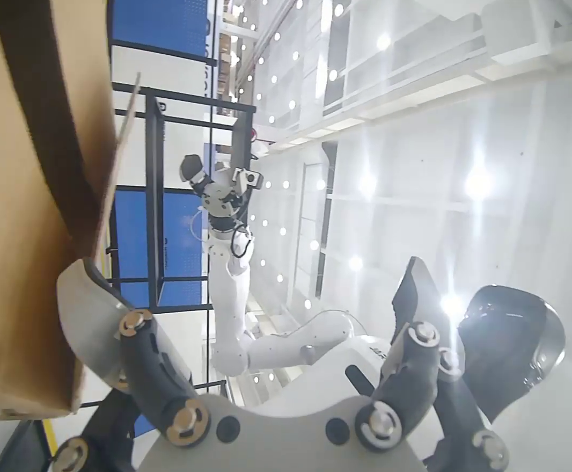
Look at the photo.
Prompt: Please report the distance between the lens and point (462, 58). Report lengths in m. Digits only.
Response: 3.835

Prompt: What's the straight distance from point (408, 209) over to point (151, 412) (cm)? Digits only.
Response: 526.6

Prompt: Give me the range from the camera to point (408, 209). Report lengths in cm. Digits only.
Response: 476.9

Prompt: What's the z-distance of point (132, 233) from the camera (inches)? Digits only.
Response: 110.8

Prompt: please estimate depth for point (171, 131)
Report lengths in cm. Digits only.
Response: 270.8

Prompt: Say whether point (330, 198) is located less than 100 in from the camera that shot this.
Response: No

